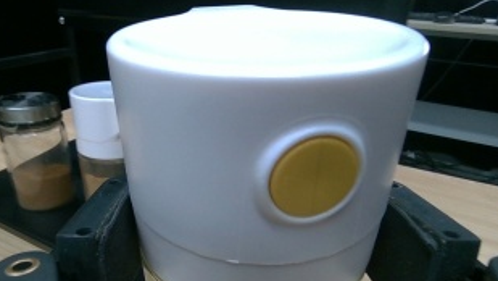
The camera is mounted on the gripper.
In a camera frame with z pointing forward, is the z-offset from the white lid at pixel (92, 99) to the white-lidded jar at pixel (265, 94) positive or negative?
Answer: negative
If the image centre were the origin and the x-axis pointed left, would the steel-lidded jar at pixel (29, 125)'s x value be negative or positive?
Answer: positive
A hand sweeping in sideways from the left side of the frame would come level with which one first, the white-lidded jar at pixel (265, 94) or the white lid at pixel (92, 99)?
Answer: the white lid
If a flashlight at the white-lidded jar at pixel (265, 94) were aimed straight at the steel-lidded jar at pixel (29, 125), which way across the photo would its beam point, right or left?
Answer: left
